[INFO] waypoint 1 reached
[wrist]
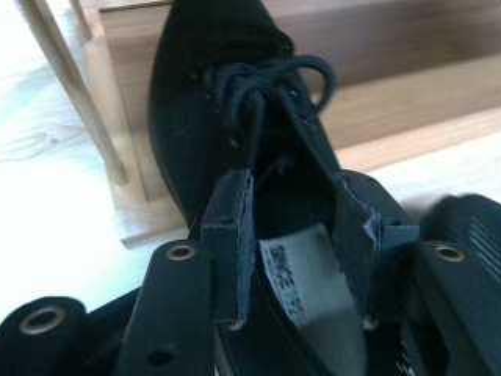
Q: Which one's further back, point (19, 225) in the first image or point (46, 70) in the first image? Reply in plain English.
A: Point (46, 70) in the first image is deeper.
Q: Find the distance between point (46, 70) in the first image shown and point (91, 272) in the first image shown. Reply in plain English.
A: ~170 mm
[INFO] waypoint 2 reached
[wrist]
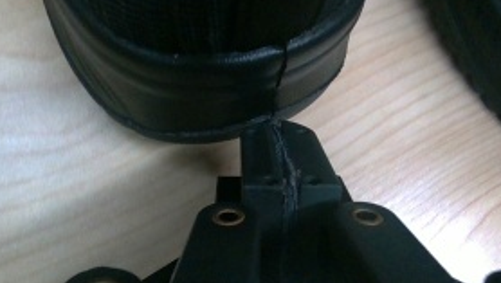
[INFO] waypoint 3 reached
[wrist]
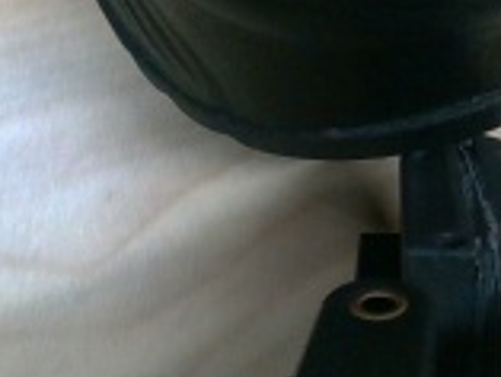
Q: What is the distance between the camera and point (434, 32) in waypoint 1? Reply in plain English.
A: Estimated at 336 mm.
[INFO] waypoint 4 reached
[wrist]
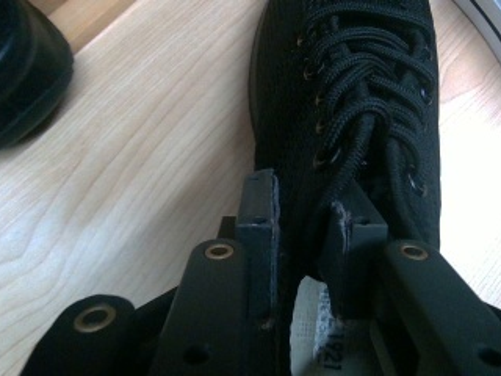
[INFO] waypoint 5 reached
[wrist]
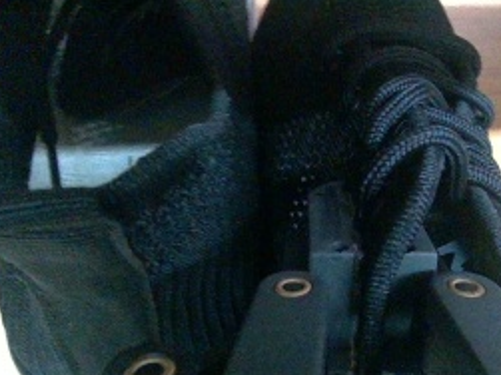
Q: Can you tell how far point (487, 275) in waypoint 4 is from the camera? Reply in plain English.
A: About 188 mm from the camera.
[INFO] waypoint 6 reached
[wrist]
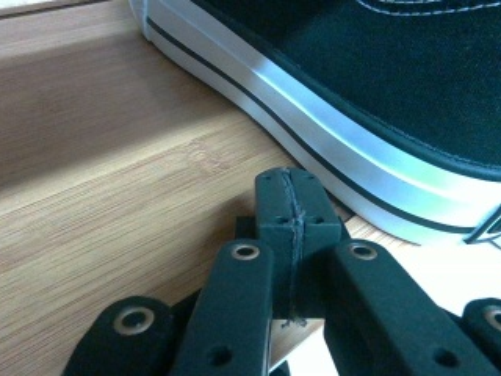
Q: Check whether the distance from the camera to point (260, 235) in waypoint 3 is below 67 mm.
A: no
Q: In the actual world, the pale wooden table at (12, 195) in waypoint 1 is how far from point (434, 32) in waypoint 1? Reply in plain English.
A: Estimated: 394 mm.
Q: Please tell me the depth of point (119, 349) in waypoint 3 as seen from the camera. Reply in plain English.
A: Roughly 115 mm from the viewpoint.
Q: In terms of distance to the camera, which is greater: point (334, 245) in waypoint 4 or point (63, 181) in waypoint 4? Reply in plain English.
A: My answer is point (63, 181) in waypoint 4.
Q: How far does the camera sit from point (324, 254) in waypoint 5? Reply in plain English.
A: It's 77 mm away.
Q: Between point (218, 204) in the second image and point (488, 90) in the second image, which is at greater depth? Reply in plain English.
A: Farther: point (488, 90) in the second image
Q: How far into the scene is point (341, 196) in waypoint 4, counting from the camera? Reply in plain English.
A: It's about 89 mm away.
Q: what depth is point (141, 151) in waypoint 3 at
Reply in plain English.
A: It's roughly 122 mm from the lens.
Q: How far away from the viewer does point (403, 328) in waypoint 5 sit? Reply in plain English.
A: The depth is 78 mm.
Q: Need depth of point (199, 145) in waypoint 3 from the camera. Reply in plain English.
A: About 122 mm.
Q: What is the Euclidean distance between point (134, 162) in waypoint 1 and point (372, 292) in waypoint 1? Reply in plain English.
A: roughly 191 mm
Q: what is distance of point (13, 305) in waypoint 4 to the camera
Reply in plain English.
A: 182 mm or so.
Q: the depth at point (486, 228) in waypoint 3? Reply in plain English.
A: Point (486, 228) in waypoint 3 sits about 78 mm away.
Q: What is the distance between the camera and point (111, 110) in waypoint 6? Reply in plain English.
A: Close to 144 mm.
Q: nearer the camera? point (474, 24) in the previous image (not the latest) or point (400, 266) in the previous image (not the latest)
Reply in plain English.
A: The closer one is point (400, 266) in the previous image (not the latest).
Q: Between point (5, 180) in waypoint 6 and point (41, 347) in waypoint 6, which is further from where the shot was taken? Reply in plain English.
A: Point (5, 180) in waypoint 6 lies farther out.
